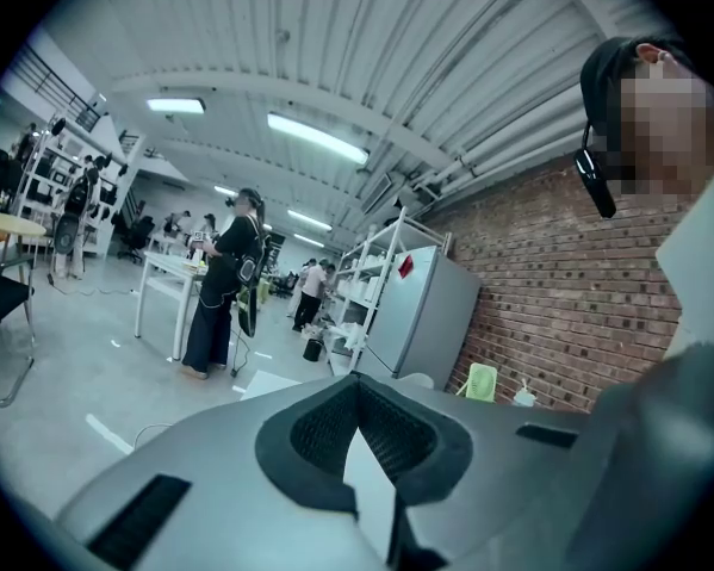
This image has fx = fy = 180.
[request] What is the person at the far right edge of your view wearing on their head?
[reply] A dark cap
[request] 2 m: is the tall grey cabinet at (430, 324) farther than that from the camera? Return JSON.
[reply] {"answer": false}
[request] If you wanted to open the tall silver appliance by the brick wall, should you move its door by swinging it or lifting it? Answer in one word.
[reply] Swinging
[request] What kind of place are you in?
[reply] You are in a large, brightly lit indoor workspace with several people in it.
